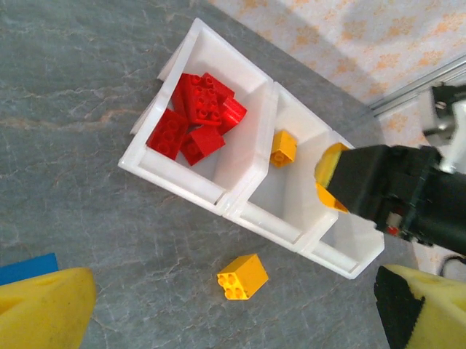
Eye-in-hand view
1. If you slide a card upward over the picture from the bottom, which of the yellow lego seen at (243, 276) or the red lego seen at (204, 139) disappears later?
the red lego
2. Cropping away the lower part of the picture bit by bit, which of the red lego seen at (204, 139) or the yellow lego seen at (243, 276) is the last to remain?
the red lego
